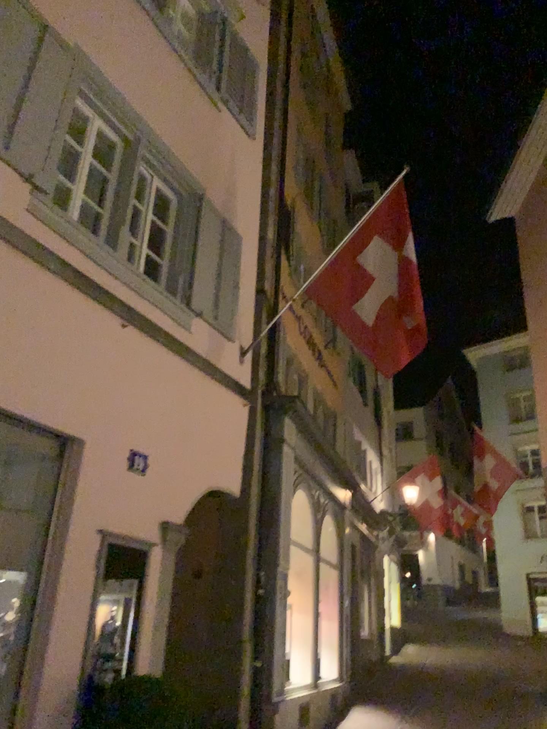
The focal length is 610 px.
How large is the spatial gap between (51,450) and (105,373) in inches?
25.1

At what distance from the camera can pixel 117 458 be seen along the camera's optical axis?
4312 mm

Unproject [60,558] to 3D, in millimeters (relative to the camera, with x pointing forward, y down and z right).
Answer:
(3758, 1240, -1309)

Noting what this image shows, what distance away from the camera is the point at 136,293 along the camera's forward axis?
4.77 metres

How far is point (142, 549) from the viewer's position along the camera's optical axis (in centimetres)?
440

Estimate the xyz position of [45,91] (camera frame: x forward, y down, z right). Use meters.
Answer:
(4.15, -1.81, -1.54)

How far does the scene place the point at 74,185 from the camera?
4.34 metres

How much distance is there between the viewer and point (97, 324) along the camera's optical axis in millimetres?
4340

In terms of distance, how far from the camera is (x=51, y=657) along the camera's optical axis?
355 cm

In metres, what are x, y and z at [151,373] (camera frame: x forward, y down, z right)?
(4.81, 0.13, -0.96)

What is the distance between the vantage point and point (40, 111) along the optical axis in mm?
4074

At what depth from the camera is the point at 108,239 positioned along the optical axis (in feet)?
15.5

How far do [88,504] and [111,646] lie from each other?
938 millimetres

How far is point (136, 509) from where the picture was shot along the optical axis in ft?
14.5
